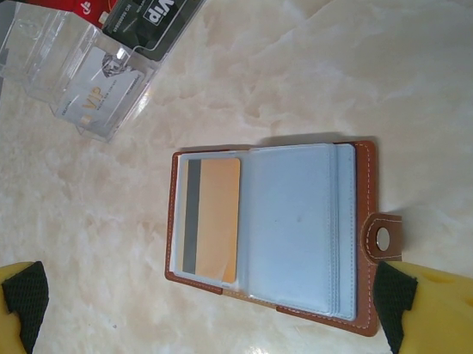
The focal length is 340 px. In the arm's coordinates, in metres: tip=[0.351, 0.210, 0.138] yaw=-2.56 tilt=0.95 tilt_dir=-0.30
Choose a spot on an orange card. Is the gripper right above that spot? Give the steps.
Orange card: pixel (211, 218)
Going straight down, the gripper lands at: (356, 253)
Gap right in the picture ≈ -0.098 m
Gap up in the picture ≈ 0.022 m
Picture right, in the arm's axes = (cos(yaw), sin(yaw)) = (cos(-2.56), sin(-2.56)) = (-0.836, -0.549)
Picture up, in the arm's axes = (-sin(yaw), cos(yaw)) = (0.549, -0.836)
Move = gap right · picture right + gap up · picture up = -0.098 · (-0.836, -0.549) + 0.022 · (0.549, -0.836) = (0.094, 0.035) m
Target = tip + move = (0.351, 0.210) + (0.094, 0.035) = (0.445, 0.245) m
Length of the move = √(0.094² + 0.035²) = 0.100 m
Lined up (within 0.02 m)? 0.100 ≥ 0.02, so no
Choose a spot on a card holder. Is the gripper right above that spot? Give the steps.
Card holder: pixel (287, 229)
Going straight down, the gripper lands at: (356, 253)
Gap right in the picture ≈ -0.038 m
Gap up in the picture ≈ 0.013 m
Picture right, in the arm's axes = (cos(yaw), sin(yaw)) = (cos(-2.56), sin(-2.56)) = (-0.836, -0.549)
Picture up, in the arm's axes = (-sin(yaw), cos(yaw)) = (0.549, -0.836)
Move = gap right · picture right + gap up · picture up = -0.038 · (-0.836, -0.549) + 0.013 · (0.549, -0.836) = (0.039, 0.010) m
Target = tip + move = (0.351, 0.210) + (0.039, 0.010) = (0.390, 0.220) m
Length of the move = √(0.039² + 0.010²) = 0.040 m
Lined up (within 0.02 m)? 0.040 ≥ 0.02, so no
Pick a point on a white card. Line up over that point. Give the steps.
White card: pixel (102, 89)
Going straight down, the gripper lands at: (356, 253)
Gap right in the picture ≈ -0.218 m
Gap up in the picture ≈ 0.148 m
Picture right, in the arm's axes = (cos(yaw), sin(yaw)) = (cos(-2.56), sin(-2.56)) = (-0.836, -0.549)
Picture up, in the arm's axes = (-sin(yaw), cos(yaw)) = (0.549, -0.836)
Move = gap right · picture right + gap up · picture up = -0.218 · (-0.836, -0.549) + 0.148 · (0.549, -0.836) = (0.264, -0.004) m
Target = tip + move = (0.351, 0.210) + (0.264, -0.004) = (0.615, 0.206) m
Length of the move = √(0.264² + (-0.004)²) = 0.264 m
Lined up to begin with (within 0.02 m)? 0.264 ≥ 0.02, so no
